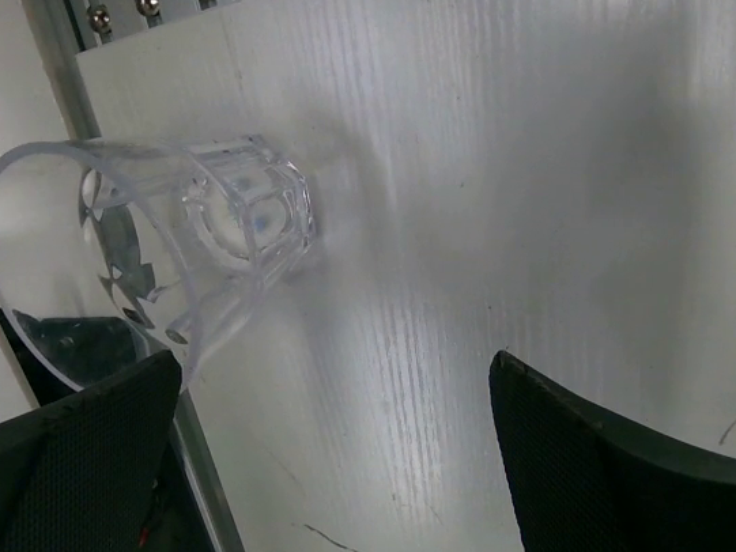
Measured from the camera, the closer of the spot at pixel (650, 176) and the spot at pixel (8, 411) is the spot at pixel (650, 176).
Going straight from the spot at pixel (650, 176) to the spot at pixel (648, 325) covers 5.1 cm.
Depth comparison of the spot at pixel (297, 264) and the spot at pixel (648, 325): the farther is the spot at pixel (297, 264).
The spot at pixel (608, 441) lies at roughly 8.4 cm from the camera.
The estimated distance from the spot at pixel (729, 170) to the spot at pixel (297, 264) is 15.4 cm.
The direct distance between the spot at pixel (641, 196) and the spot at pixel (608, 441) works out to 11.2 cm.
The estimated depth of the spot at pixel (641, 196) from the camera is 17.1 cm.
